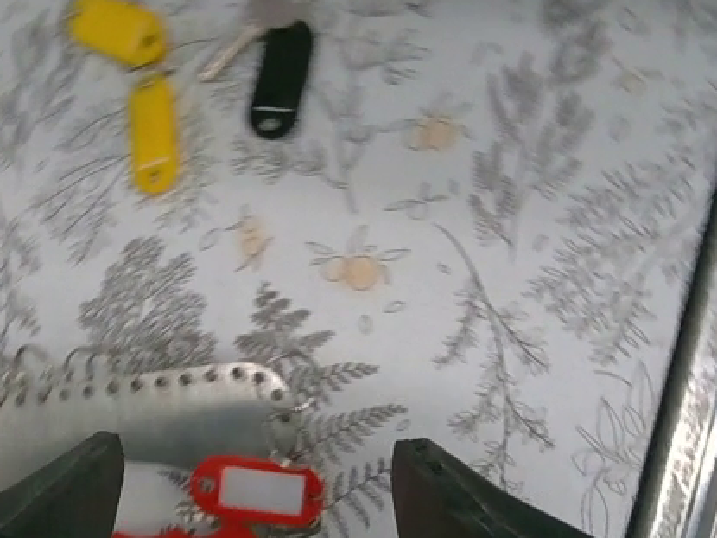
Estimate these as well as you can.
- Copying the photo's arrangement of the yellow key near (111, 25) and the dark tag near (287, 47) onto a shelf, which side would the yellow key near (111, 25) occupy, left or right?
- Left
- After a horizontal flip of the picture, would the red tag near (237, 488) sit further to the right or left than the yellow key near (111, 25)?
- Left
